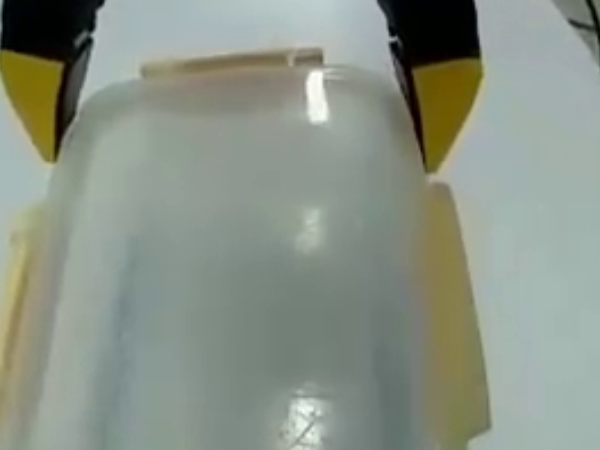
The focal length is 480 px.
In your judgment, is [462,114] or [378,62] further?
[378,62]

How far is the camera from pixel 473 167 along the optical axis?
219 mm

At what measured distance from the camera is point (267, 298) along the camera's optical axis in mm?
113

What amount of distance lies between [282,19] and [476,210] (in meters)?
0.179

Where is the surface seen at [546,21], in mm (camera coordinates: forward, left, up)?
(304, -185, 158)

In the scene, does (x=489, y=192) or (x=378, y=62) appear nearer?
(x=489, y=192)

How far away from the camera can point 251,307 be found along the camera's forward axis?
0.111 m

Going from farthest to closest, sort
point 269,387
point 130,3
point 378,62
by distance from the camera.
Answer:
point 130,3
point 378,62
point 269,387

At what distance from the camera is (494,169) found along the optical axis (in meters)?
0.218

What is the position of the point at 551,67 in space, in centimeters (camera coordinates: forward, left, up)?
(26.9, -16.2, 10.7)

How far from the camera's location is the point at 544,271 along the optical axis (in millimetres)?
187

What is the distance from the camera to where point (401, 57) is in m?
0.125

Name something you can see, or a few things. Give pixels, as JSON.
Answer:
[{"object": "latches", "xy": [5, 330]}, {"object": "container", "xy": [228, 421]}]

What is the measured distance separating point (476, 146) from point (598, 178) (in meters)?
0.070

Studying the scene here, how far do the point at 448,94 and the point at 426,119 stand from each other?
10 mm

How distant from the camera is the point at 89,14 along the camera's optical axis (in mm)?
118

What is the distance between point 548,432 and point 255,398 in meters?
0.120

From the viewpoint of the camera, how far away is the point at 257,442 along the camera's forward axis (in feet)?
0.308
